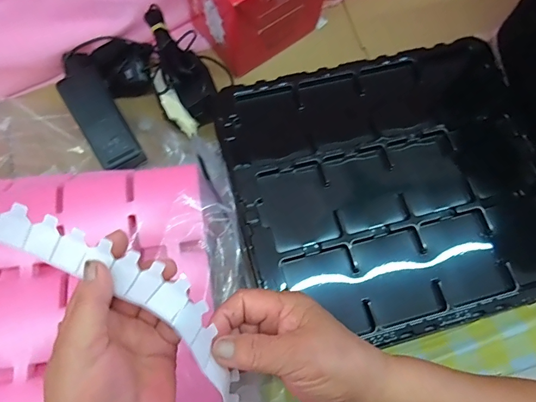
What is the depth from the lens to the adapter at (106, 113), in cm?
50.0
